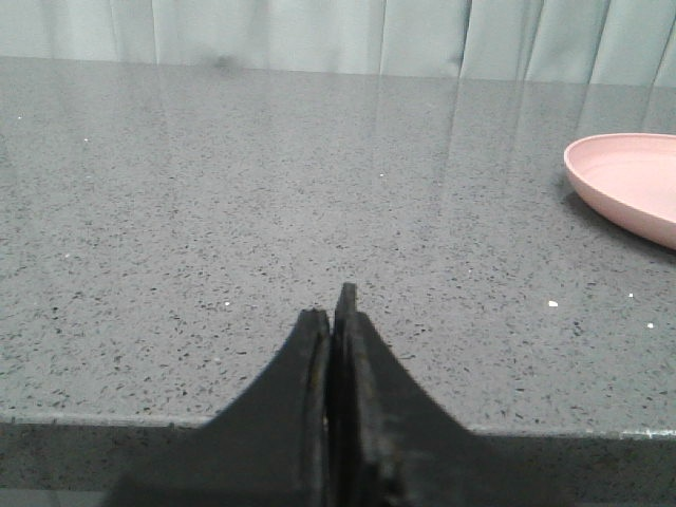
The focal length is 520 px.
Question: Depth estimate for the surface at [335, 412], please.
Answer: about 10.4 cm

Question: Depth estimate for the surface at [621, 333], please.
Answer: about 23.8 cm

Question: Depth estimate for the surface at [612, 243], please.
Answer: about 31.5 cm

Question: Depth estimate for the surface at [185, 149], please.
Answer: about 43.6 cm

Question: Depth estimate for the surface at [16, 191], please.
Answer: about 34.6 cm

Question: Depth estimate for the surface at [643, 185], please.
Answer: about 39.2 cm

Question: Could you check if the surface at [537, 225] is closer to the camera than 20 cm?
Answer: nope

